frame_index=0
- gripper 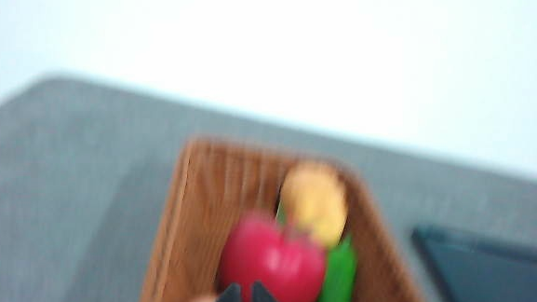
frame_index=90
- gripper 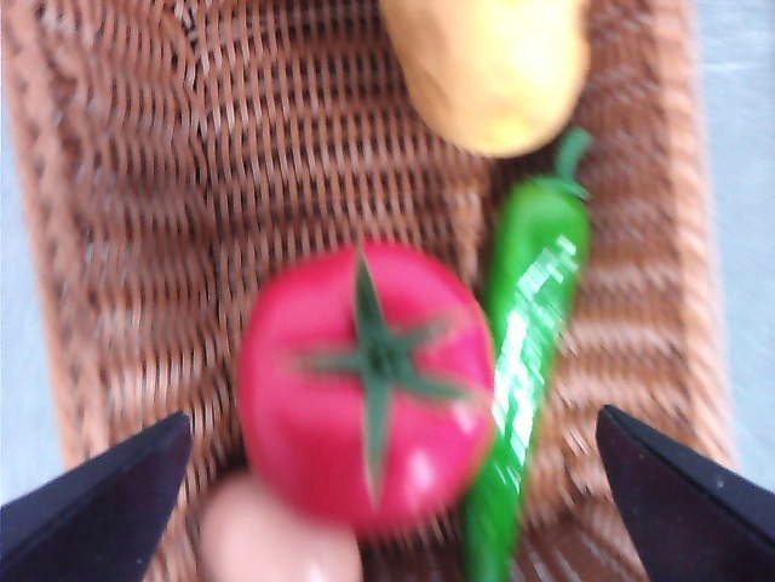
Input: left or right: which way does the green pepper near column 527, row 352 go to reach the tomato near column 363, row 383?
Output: Left.
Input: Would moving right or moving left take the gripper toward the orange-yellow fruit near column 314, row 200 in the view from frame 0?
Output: Right.
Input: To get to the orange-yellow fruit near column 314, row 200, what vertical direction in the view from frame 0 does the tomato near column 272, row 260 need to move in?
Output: Up.
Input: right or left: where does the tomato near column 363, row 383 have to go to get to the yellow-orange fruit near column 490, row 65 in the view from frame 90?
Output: Right.
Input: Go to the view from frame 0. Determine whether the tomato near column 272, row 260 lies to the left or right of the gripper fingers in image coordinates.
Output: Right.
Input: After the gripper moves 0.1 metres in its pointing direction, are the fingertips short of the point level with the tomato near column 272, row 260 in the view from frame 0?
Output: Yes.
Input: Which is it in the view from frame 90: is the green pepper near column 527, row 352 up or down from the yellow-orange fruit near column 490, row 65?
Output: Down.
